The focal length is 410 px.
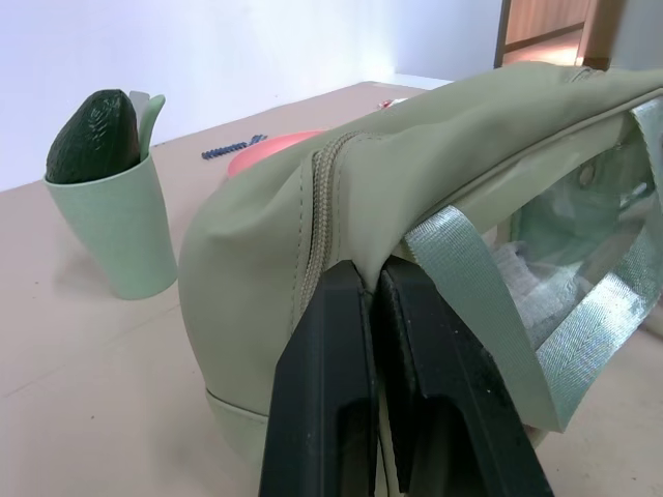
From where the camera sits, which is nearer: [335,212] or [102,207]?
[335,212]

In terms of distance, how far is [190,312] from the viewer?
0.135m

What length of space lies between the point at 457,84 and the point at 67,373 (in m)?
0.283

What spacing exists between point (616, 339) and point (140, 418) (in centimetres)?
23.8

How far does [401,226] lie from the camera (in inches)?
3.71

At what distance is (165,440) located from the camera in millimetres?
215

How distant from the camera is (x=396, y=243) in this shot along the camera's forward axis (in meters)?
0.094

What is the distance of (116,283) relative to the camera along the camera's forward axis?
1.032 feet

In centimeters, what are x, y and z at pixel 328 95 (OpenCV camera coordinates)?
(-0.9, -30.7, 82.4)

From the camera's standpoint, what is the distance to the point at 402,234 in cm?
9.5

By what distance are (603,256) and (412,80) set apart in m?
0.789

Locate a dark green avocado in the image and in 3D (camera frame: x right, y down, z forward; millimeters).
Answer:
(93, 134), at (-157, -74, 264)

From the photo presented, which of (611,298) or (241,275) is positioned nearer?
(241,275)

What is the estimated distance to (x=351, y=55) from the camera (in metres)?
0.840

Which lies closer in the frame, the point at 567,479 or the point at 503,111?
the point at 503,111

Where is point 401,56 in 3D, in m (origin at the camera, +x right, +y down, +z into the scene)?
(0.153, -0.433, 0.919)

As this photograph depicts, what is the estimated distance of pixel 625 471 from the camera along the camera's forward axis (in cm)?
18.8

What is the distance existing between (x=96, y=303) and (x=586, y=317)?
328mm
